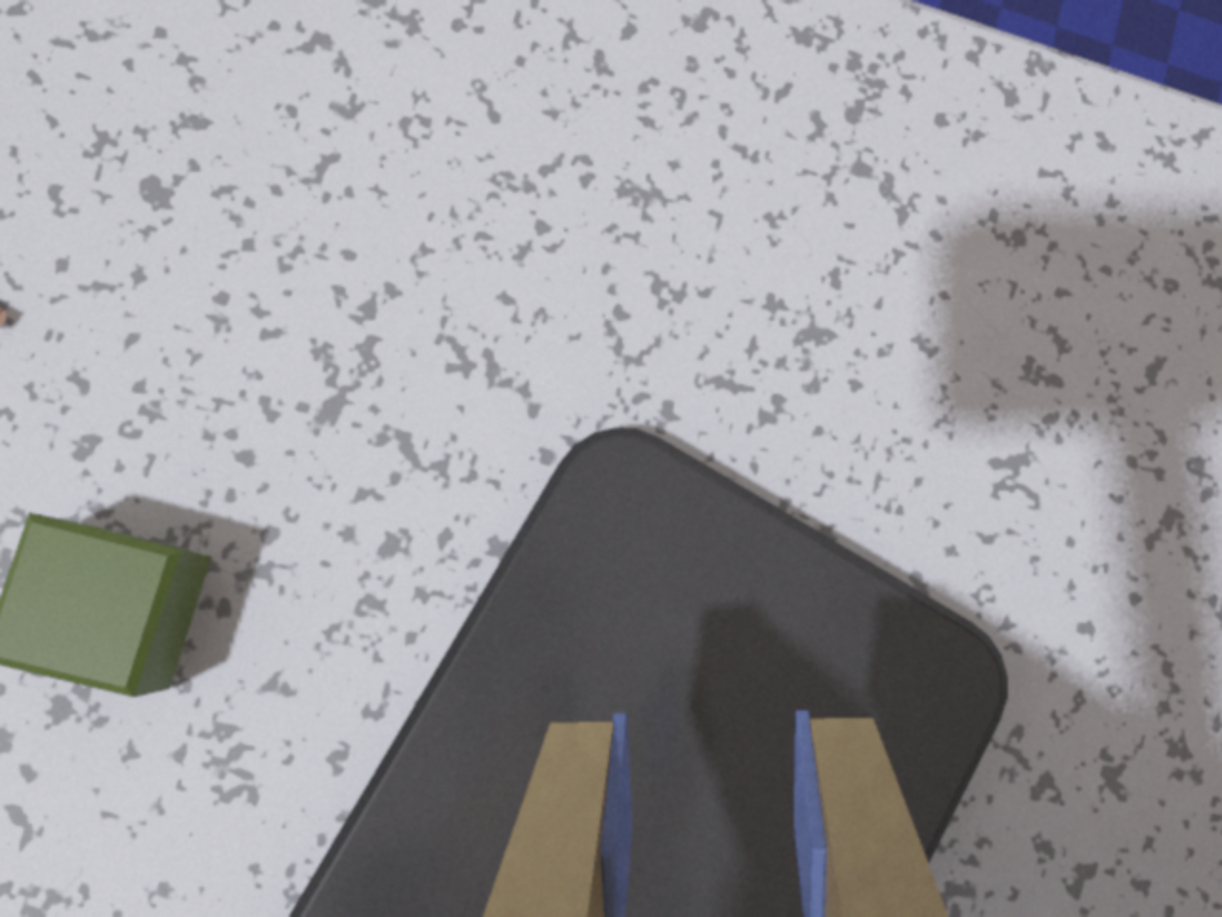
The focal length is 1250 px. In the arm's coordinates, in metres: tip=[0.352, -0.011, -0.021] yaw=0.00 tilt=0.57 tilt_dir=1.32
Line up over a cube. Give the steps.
Cube: at (94, 606)
Going straight down, the gripper lands at: (656, 724)
Error right in the image ≈ -0.072 m
Error up in the image ≈ 0.018 m
Image right, in the arm's axes = (cos(yaw), sin(yaw)) = (cos(0.00), sin(0.00)) = (1.000, 0.000)
Image up, in the arm's axes = (-sin(yaw), cos(yaw)) = (0.000, 1.000)
Move = error right · image right + error up · image up = -0.072 · (1.000, 0.000) + 0.018 · (0.000, 1.000) = (-0.072, 0.018) m
New position = tip + move = (0.352, -0.011) + (-0.072, 0.018) = (0.280, 0.007) m
Length of the move = √((-0.072)² + 0.018²) = 0.074 m
Lined up already (within 0.02 m)? 0.074 ≥ 0.02, so no
